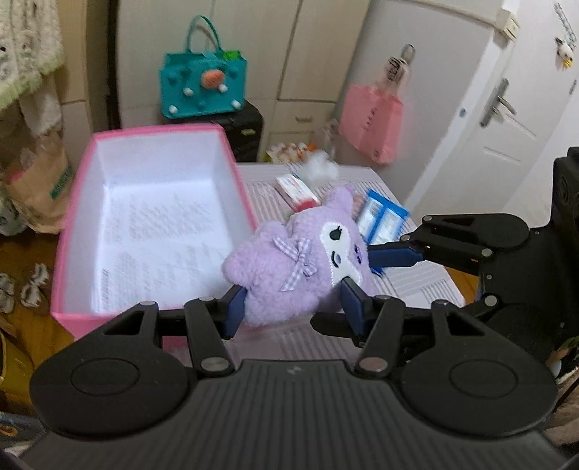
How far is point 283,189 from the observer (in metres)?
0.47

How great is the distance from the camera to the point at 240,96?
886mm

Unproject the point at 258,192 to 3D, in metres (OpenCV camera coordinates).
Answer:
(-0.058, -0.054, 0.473)

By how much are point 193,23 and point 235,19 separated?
0.554 ft

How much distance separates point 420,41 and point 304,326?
1.07 meters

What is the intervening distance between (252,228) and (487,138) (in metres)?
1.08

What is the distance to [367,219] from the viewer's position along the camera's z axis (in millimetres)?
430

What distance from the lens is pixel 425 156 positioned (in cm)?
89.7

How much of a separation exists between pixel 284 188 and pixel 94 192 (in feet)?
1.03

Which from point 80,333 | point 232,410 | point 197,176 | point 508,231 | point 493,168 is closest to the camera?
point 232,410

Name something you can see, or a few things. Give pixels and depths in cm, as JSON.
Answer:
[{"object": "blue wipes pack", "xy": [383, 216], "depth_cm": 43.6}, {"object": "teal bag", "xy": [205, 86], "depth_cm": 77.2}, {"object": "open pink box", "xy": [175, 223], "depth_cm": 37.7}, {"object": "pink bag", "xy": [372, 119], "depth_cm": 103.3}, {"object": "striped table", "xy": [415, 286], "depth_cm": 40.9}, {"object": "white plastic bag", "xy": [321, 169], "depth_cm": 49.9}]

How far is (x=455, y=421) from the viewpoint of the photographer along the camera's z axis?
0.115 ft

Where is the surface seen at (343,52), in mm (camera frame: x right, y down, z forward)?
(250, -820, 1099)

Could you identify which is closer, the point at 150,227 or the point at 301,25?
the point at 150,227

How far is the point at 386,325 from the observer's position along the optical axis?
0.08 meters

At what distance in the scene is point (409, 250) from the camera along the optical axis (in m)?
0.18

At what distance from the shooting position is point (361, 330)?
0.346ft

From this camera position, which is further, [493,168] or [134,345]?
[493,168]
